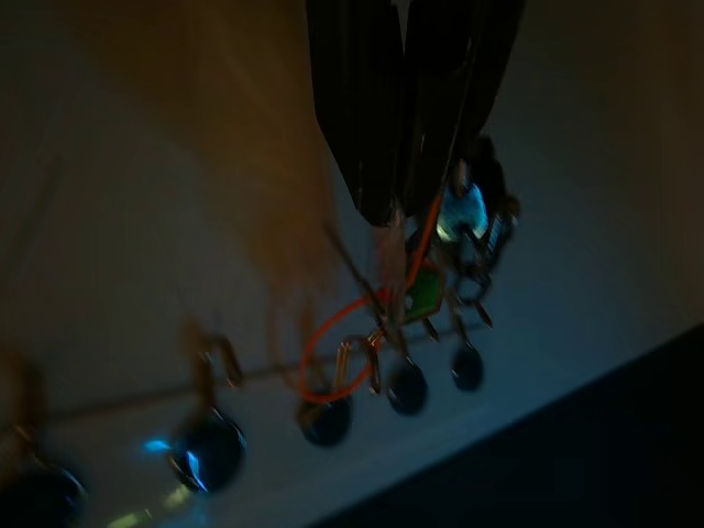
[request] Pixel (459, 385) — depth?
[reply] ~0.204 m
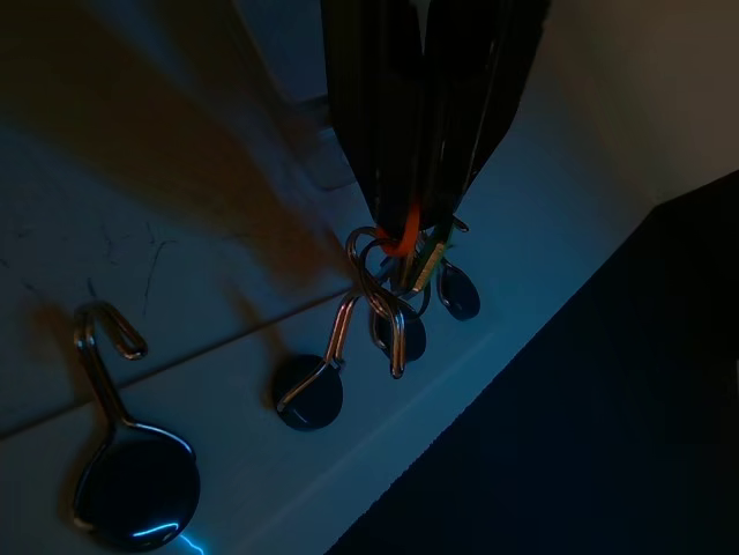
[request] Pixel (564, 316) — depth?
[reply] ~0.250 m
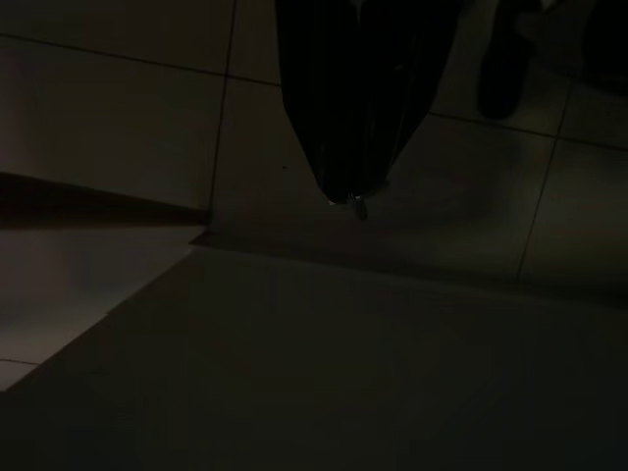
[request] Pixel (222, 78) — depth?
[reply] ~0.615 m
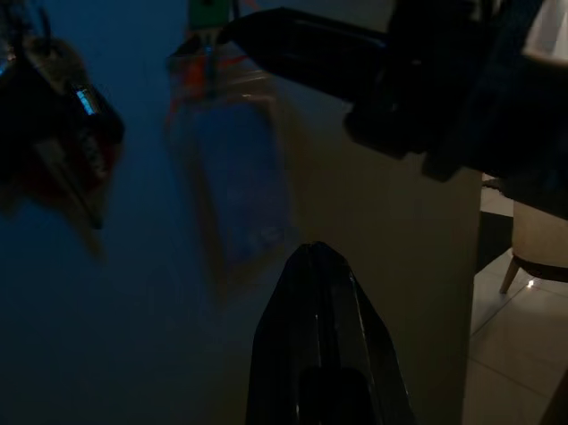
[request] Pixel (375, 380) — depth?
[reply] ~0.067 m
